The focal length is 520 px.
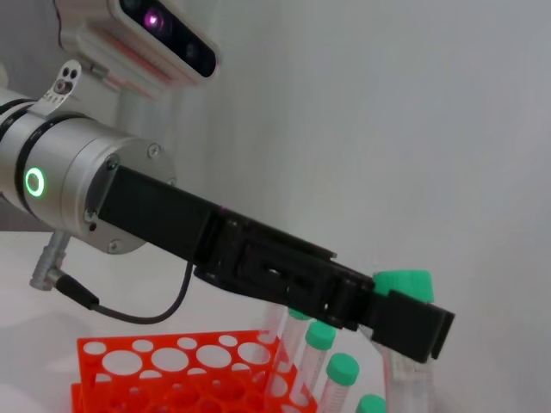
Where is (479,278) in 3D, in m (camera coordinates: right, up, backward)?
(0.173, -0.062, -0.457)

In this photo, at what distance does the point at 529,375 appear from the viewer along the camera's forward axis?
417mm

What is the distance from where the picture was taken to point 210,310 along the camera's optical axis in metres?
0.530

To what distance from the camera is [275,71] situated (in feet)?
2.485

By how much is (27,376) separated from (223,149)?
55.6 cm

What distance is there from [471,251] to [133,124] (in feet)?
3.091

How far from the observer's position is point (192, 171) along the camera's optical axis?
0.998 meters

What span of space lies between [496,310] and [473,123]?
0.163m

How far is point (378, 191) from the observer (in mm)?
568

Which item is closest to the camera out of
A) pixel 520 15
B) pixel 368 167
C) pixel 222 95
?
pixel 520 15

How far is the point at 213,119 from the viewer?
0.925m

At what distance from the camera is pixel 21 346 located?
1.375 feet

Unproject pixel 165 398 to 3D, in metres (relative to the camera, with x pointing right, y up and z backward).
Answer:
(-0.083, -0.137, -0.377)

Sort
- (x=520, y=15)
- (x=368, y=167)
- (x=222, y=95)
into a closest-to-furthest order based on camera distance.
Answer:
(x=520, y=15), (x=368, y=167), (x=222, y=95)

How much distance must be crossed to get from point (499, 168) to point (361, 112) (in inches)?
7.61

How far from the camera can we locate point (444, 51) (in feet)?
1.625

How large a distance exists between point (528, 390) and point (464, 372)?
61mm

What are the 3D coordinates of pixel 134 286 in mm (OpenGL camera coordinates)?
(-149, -81, -533)

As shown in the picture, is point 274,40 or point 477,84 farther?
point 274,40

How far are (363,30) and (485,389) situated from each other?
394 mm

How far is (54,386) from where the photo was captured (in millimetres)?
391

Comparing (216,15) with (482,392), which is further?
(216,15)

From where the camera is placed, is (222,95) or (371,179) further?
(222,95)
